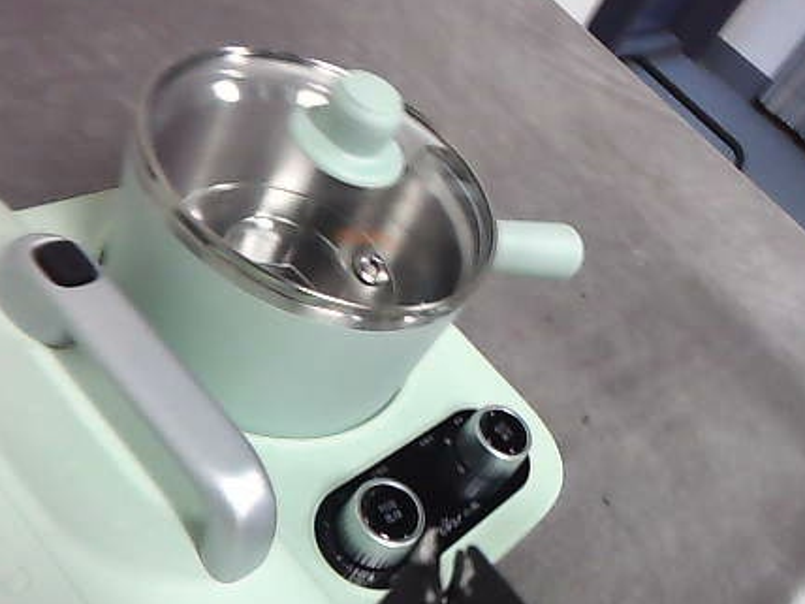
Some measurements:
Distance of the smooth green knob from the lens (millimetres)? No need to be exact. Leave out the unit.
333

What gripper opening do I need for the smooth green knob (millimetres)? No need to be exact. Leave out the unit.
42

